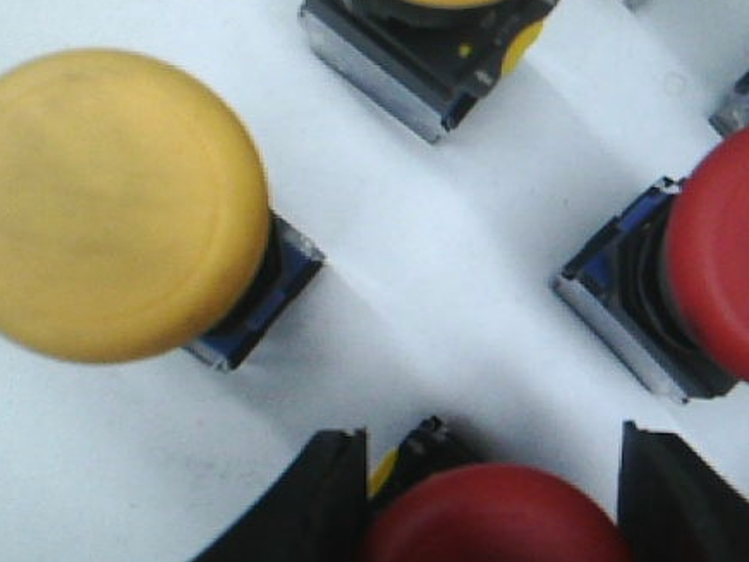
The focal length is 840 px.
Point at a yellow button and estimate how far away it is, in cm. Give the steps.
Pixel: (103, 212)
Edge pixels: (103, 50), (103, 361)
Size in the image = 361 - 50 = 311 px
Real size ~ 3.6 cm
Depth = focal length * real size / size in the image = 840 * 3.6 / 311 = 9.7 cm
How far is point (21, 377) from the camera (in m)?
0.166
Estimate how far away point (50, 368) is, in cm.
16.7
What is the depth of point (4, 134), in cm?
9.7
